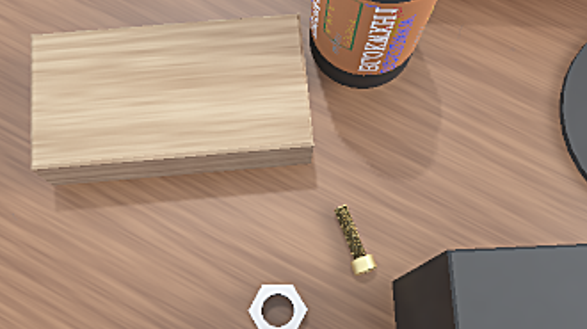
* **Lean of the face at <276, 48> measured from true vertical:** 90 deg
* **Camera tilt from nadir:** 15 deg
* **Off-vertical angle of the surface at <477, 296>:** 90 deg
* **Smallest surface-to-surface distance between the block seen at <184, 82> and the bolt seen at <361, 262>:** 2.2 cm
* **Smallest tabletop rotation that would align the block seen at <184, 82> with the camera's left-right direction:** 5 deg
